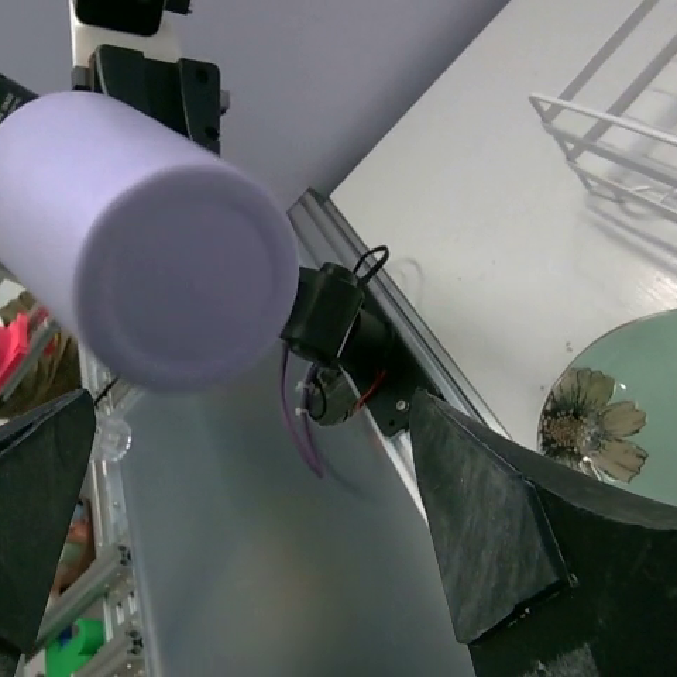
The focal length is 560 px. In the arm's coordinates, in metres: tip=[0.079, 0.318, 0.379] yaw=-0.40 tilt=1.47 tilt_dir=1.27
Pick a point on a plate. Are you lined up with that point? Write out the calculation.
Plate: at (632, 395)
Spot straight below the gripper: (649, 568)
Error right in the image: about 0.027 m, after correcting for the viewing angle (in raw pixels, the point is left of the landing spot)
Error up in the image: about 0.115 m
Image right, in the arm's axes = (cos(yaw), sin(yaw)) = (cos(-0.40), sin(-0.40)) = (0.921, -0.389)
Image up, in the arm's axes = (-sin(yaw), cos(yaw)) = (0.389, 0.921)
Move = error right * image right + error up * image up = 0.027 * (0.921, -0.389) + 0.115 * (0.389, 0.921) = (0.070, 0.095) m
Goal = tip + move = (0.079, 0.318) + (0.070, 0.095) = (0.149, 0.413) m
Length of the move = sqrt(0.070^2 + 0.095^2) = 0.118 m
Lined up (within 0.02 m)? 0.118 >= 0.02, so no
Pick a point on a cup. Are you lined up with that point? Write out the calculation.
Cup: at (145, 240)
Spot straight below the gripper: (649, 568)
Error right in the image: about 0.010 m, after correcting for the viewing angle (in raw pixels, the point is left of the landing spot)
Error up in the image: about 0.024 m
Image right, in the arm's axes = (cos(yaw), sin(yaw)) = (cos(-0.40), sin(-0.40)) = (0.921, -0.389)
Image up, in the arm's axes = (-sin(yaw), cos(yaw)) = (0.389, 0.921)
Move = error right * image right + error up * image up = 0.010 * (0.921, -0.389) + 0.024 * (0.389, 0.921) = (0.019, 0.018) m
Goal = tip + move = (0.079, 0.318) + (0.019, 0.018) = (0.098, 0.336) m
Length of the move = sqrt(0.019^2 + 0.018^2) = 0.026 m
Lined up (within 0.02 m)? 0.026 >= 0.02, so no
